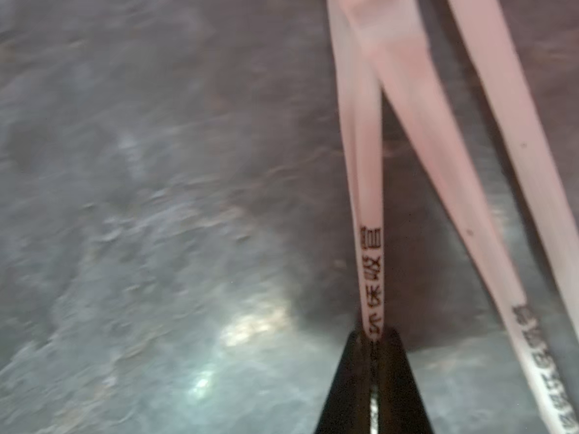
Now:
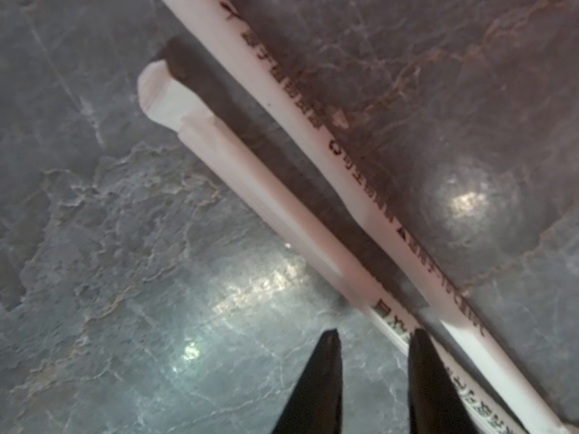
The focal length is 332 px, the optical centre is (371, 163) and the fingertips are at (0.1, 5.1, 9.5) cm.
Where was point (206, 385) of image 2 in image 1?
[234, 432]
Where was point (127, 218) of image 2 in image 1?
[161, 252]
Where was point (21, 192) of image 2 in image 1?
[58, 227]
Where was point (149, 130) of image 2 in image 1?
[187, 163]
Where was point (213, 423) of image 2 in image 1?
out of view
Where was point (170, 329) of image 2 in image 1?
[200, 370]
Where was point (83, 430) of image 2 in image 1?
out of view
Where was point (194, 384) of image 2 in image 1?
[221, 431]
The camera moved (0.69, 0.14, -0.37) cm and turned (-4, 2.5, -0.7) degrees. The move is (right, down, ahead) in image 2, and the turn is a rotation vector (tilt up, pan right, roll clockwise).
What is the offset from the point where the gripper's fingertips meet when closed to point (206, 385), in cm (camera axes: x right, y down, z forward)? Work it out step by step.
In image 1: (234, 432)
Lens distortion: small
Without the rotation = (234, 432) rotated by (4, -2.5, 0.7) degrees = (221, 398)
Parallax in x = 221 - 206 = 15 px
Pixels from centre = 221 - 371 = -150 px
Depth = (focal length * move right - pixels from centre * move ahead) / parallax = (332 * 0.69 - (-150) * (-0.37)) / 15 = (229.08 - 55.5) / 15 = 173.58 / 15 = 11.6 cm
Right of the camera ≈ -5.8 cm
Down from the camera ≈ 7.3 cm
Offset = (right, down, depth) - fingertips = (-5.8, 7.3, 11.6) - (0.1, 5.1, 9.5) = (-5.9, 2.2, 2.1) cm
Is that point where the fingertips would close? no
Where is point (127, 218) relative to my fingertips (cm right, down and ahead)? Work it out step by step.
In image 1: (161, 252)
Lens distortion: small
Without the rotation = (161, 252) rotated by (4, -2.5, 0.7) degrees = (143, 227)
Parallax in x = 143 - 127 = 16 px
Pixels from centre = 143 - 371 = -228 px
Depth = (focal length * move right - pixels from centre * move ahead) / parallax = (332 * 0.69 - (-228) * (-0.37)) / 16 = (229.08 - 84.36) / 16 = 144.72 / 16 = 9.0 cm
Right of the camera = (x - centre x) * depth / focal length = (127 - 371) * 9.0 / 332 = -6.6 cm
Down from the camera = (y - centre y) * depth / focal length = (218 - 163) * 9.0 / 332 = 1.5 cm
Offset = (right, down, depth) - fingertips = (-6.6, 1.5, 9.0) - (0.1, 5.1, 9.5) = (-6.7, -3.6, -0.5) cm
Is that point where the fingertips would close? no
